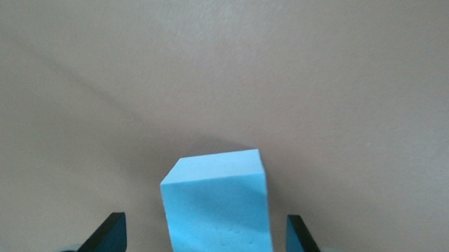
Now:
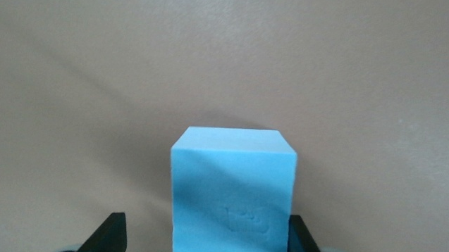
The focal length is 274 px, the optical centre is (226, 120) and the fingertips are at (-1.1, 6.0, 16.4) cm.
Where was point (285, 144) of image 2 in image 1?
[258, 164]
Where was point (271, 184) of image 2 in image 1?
[248, 202]
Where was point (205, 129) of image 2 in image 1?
[192, 159]
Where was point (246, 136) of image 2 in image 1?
[229, 160]
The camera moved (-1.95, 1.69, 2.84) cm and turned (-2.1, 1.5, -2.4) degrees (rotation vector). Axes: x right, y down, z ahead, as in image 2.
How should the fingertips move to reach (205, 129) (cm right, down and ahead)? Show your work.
Same point in image 1: (192, 159)
Lens distortion: small
With the camera's turn undone = (192, 159) rotated by (2.1, -1.5, 2.4) degrees = (183, 147)
Disparity in x = 183 − 205 = -22 px
Pixels from centre = 183 − 226 = -43 px
Depth = (focal length × move right − pixels from centre × move ahead) / disparity = (274 × (-1.95) − (-43) × 2.84) / (-22) = (-534.3 − (-122.12)) / (-22) = -412.18 / (-22) = 18.7 cm
Right of the camera = (x − centre x) × depth / focal length = (205 − 226) × 18.7 / 274 = -1.4 cm
Down from the camera = (y − centre y) × depth / focal length = (129 − 120) × 18.7 / 274 = 0.6 cm
From the fingertips = (right, down, depth) − fingertips = (-1.4, 0.6, 18.7) − (-1.1, 6.0, 16.4) = (-0.3, -5.4, 2.3) cm
Would the fingertips close on that exact spot? no
